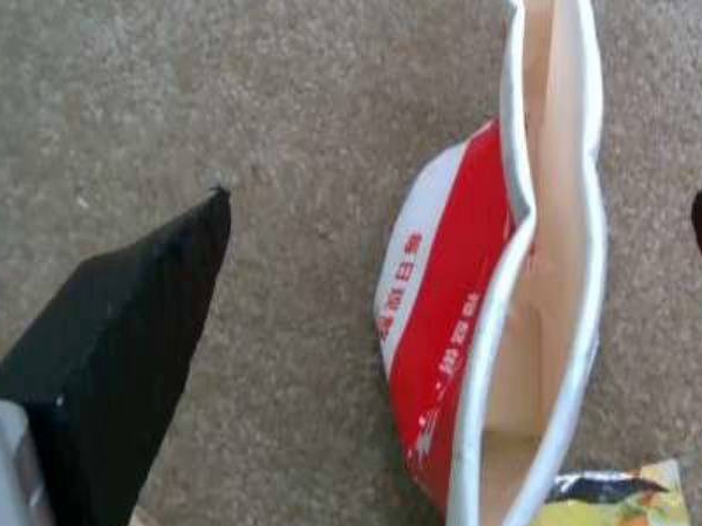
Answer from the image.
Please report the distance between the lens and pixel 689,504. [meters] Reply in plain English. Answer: About 0.186 meters from the camera.
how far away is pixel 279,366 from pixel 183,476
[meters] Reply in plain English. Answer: Just about 0.040 meters.
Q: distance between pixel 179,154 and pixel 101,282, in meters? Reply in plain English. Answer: Just about 0.147 meters.
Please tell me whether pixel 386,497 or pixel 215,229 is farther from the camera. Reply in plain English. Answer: I think pixel 386,497.
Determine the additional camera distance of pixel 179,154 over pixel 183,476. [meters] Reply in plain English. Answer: Roughly 0.042 meters.
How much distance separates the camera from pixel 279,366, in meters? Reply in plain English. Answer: Approximately 0.206 meters.
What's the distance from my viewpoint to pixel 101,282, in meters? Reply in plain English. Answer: 0.095 meters from the camera.
